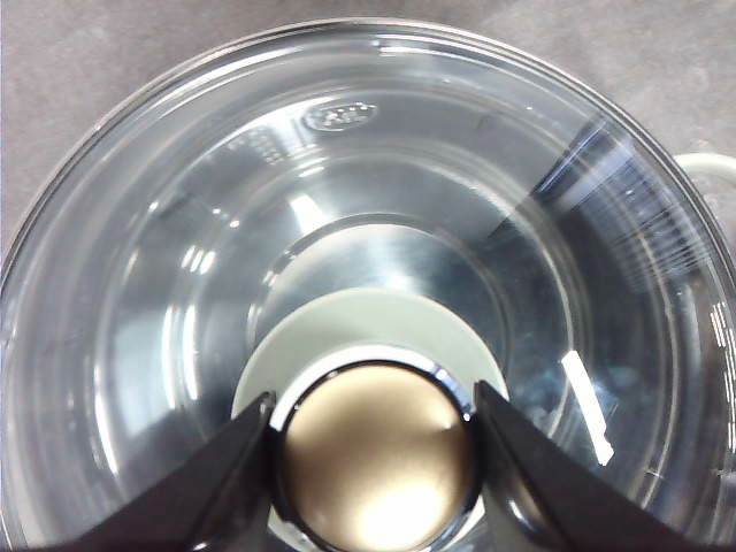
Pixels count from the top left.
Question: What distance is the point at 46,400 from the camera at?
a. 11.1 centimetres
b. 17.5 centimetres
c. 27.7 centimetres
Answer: b.

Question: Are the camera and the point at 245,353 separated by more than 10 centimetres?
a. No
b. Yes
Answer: b.

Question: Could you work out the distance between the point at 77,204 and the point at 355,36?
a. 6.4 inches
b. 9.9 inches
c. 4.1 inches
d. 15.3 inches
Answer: c.

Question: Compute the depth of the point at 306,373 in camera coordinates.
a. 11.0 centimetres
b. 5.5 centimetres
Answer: a.

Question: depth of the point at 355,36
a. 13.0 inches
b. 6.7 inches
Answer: b.

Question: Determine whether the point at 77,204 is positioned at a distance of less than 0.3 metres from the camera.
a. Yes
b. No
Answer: a.

